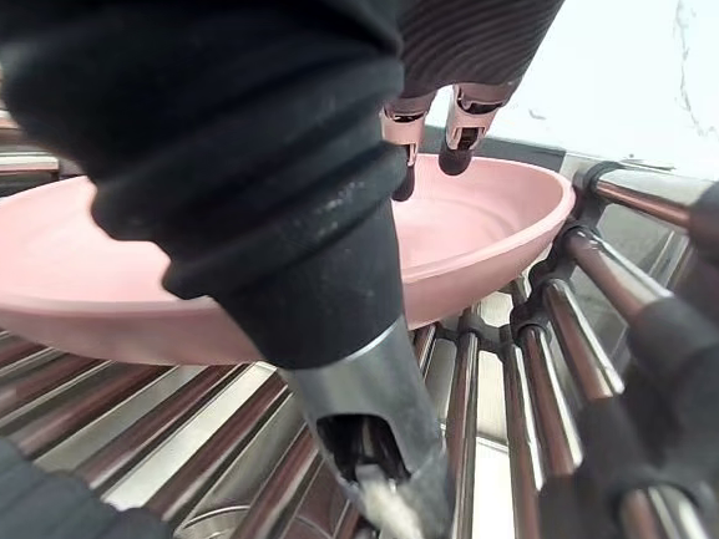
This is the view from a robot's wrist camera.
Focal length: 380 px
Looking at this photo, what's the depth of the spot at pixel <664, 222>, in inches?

Close to 3.5 inches.

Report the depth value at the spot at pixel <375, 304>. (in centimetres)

Looks like 6.3 centimetres.

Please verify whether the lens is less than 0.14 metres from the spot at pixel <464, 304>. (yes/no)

yes

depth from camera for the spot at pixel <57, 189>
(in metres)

0.189 metres, roughly.

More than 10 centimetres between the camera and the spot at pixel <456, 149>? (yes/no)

yes

